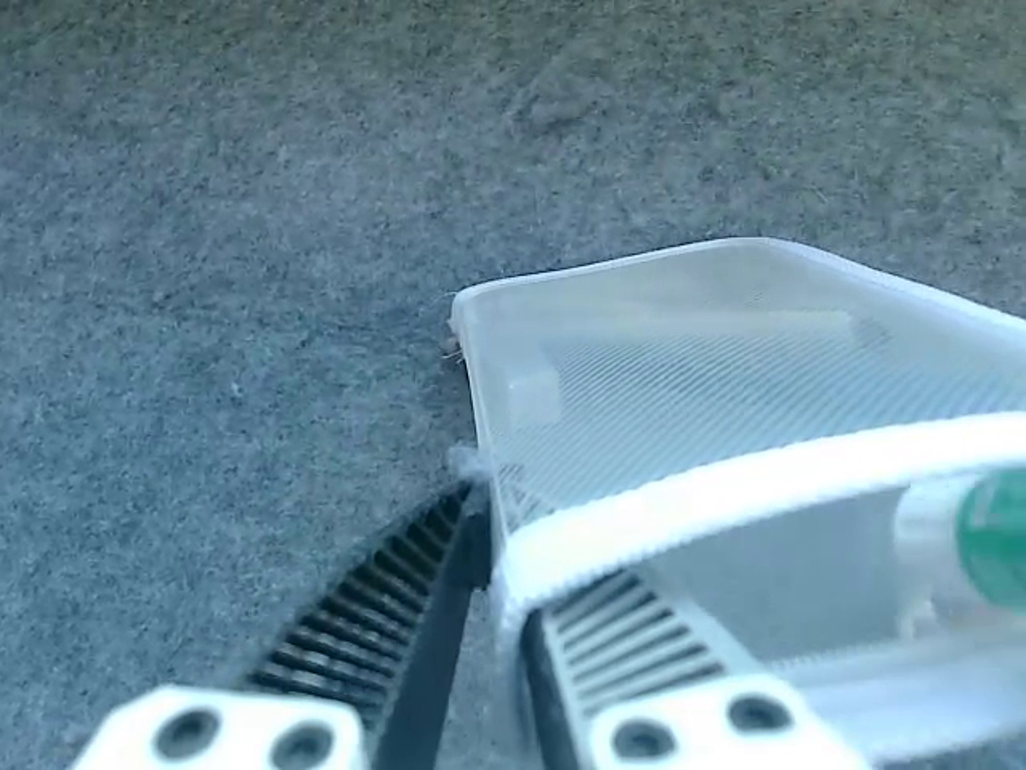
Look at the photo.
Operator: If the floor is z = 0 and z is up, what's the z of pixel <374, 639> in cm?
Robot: It's 18.2 centimeters up.
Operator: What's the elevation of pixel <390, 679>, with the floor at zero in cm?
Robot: Its height is 18.8 centimeters.
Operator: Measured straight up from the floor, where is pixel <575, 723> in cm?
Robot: It's 19.3 centimeters up.
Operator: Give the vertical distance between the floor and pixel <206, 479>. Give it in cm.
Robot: Its height is 0.0 centimeters.
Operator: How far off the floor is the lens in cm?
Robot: The camera is at 27.6 centimeters.
